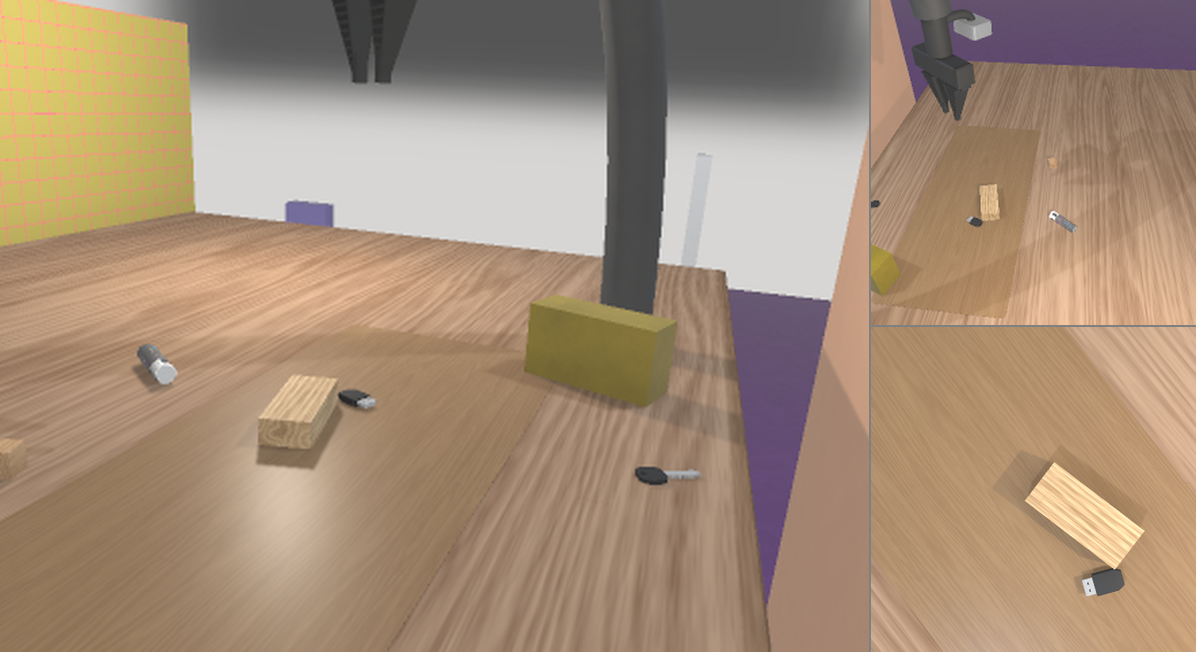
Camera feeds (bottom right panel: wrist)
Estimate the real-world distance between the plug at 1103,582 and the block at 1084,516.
Around 2.4 inches, point to point.
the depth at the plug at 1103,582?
It's roughly 15.0 inches from the lens.
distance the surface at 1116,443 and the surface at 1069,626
Best guess: 6.4 inches.
